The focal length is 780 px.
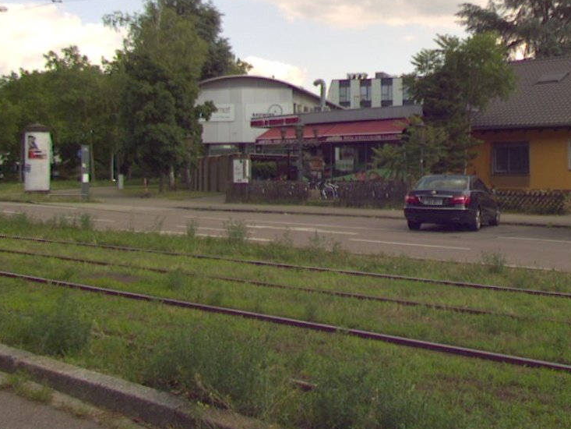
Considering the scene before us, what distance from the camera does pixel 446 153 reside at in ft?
104

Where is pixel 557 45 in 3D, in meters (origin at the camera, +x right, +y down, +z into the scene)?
(19.81, -11.89, 54.32)

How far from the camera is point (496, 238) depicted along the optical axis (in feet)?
59.2

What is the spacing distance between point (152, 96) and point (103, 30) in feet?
31.1

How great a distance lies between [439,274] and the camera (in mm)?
10372

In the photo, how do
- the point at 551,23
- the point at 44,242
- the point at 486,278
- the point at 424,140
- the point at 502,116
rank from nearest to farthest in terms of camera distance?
the point at 486,278, the point at 44,242, the point at 424,140, the point at 502,116, the point at 551,23

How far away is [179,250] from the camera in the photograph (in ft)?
46.5

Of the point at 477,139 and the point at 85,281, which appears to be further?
the point at 477,139

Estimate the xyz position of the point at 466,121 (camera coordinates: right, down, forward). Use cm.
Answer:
(792, -392, 3317)

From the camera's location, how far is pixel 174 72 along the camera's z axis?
45.6 m

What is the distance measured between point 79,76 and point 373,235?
5722cm

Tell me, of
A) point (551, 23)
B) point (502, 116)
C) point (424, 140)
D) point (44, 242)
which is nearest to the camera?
point (44, 242)

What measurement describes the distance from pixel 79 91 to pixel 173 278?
62.9 m

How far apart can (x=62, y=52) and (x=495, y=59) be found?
5003 centimetres

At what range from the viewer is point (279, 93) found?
69.0 metres

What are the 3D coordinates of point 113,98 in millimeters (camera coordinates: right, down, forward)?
(-11002, -7311, 51089)

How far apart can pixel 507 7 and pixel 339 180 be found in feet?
99.0

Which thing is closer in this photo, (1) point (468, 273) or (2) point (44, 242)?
(1) point (468, 273)

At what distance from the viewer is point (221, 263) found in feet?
40.6

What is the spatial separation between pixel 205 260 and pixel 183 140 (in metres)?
33.1

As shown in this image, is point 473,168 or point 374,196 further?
point 473,168

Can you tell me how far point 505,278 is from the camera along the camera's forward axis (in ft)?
32.7

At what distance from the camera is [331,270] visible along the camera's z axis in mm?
11562
